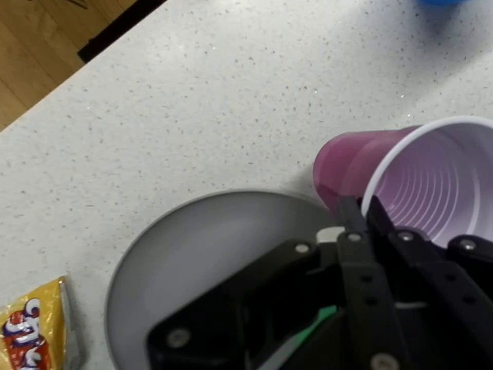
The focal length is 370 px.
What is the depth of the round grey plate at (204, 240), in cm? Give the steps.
True size ≈ 20.5 cm
Edges: (105, 330), (283, 194)
Size in the image = √((283 − 105)² + (330 − 194)²) = 224 px
Distance = focal length × true size / size in the image = 370 × 20.5 / 224 = 33.9 cm
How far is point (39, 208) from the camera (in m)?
0.327
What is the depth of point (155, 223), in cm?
32.0
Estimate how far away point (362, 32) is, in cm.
31.7
